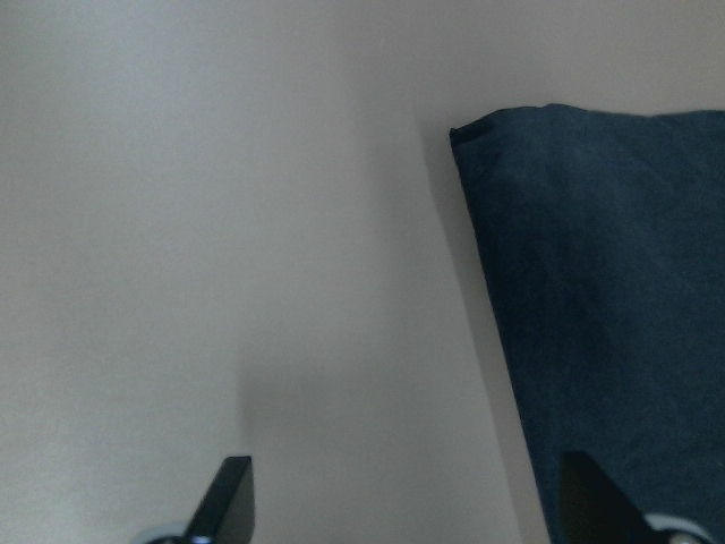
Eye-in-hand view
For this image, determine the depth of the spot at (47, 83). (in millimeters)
240mm
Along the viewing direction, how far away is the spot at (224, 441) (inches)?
8.1in
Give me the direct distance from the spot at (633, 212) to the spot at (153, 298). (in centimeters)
22.6cm
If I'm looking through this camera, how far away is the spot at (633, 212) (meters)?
0.258m
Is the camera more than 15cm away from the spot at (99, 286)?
yes
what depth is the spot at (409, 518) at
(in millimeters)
206mm
